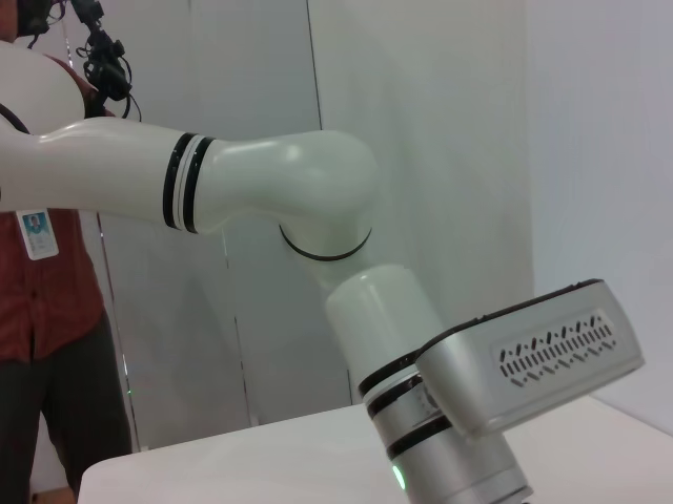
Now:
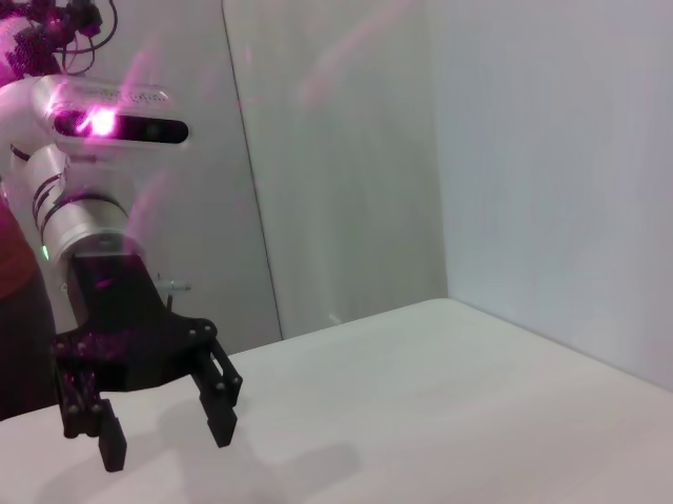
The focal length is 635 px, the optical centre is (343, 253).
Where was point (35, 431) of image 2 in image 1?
[129, 474]
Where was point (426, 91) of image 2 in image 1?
[517, 160]
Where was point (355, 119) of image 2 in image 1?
[441, 182]
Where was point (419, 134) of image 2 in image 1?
[507, 201]
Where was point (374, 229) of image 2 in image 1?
[455, 291]
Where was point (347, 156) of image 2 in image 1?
[430, 218]
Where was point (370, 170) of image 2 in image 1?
[454, 233]
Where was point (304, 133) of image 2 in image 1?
[387, 193]
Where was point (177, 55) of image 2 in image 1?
[270, 114]
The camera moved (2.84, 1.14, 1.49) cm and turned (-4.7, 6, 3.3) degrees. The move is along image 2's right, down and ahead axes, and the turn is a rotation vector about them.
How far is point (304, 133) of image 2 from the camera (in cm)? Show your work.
In image 1: (387, 193)
Lens distortion: small
With the camera's turn undone = (387, 193) rotated by (4.7, -6, -3.3) degrees = (315, 139)
Disparity in x = 315 - 304 = 11 px
Pixels from centre = 315 - 343 = -28 px
Depth = (focal length · move right - pixels from centre · move ahead) / disparity = (635 · 2.84 - (-28) · 1.49) / 11 = (1803.4 - (-41.72)) / 11 = 1845.12 / 11 = 167.7 cm
